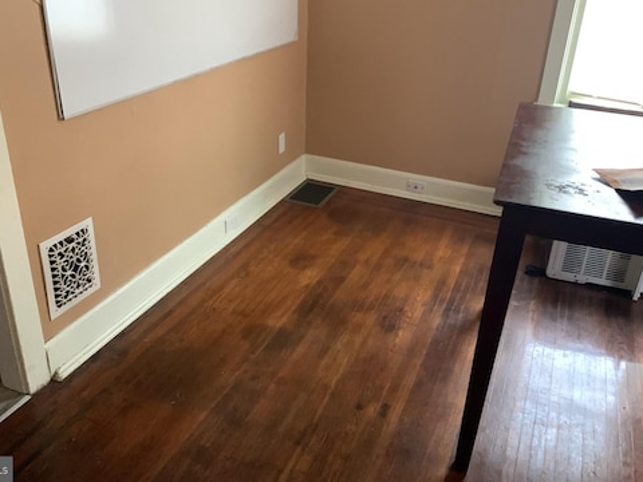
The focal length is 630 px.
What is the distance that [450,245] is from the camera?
9.95 ft

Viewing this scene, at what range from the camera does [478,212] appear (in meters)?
3.38

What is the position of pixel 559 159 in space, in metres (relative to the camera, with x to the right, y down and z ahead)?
(0.68, -0.23, 1.75)

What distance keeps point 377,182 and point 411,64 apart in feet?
2.27

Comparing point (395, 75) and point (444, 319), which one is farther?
point (395, 75)

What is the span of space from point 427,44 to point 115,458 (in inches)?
94.1

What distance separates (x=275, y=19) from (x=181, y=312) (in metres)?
1.48

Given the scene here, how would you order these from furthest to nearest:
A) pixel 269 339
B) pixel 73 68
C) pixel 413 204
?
pixel 413 204 > pixel 269 339 > pixel 73 68

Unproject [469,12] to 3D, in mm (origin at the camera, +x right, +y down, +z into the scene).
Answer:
(725, -1118, 3023)

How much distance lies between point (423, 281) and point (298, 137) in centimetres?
129

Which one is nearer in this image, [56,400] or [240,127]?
[56,400]

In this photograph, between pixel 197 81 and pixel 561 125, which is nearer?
pixel 561 125

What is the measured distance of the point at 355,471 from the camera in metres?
1.78

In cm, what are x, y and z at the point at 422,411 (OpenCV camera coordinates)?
(33, 55, 200)

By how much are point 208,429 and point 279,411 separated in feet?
0.73

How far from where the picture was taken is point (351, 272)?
9.08ft

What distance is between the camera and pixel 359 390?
2084mm

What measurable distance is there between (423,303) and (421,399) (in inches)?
23.0

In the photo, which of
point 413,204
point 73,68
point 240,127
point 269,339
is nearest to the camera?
point 73,68

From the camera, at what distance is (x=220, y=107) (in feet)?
8.94

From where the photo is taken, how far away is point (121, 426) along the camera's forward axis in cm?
193

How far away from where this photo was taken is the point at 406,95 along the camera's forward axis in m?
3.32

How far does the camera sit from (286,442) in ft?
6.14
